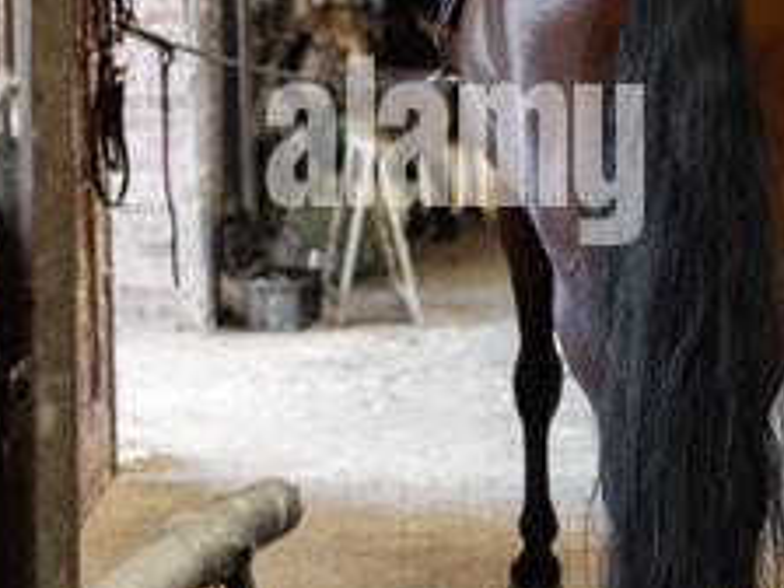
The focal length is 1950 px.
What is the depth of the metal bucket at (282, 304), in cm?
761.3
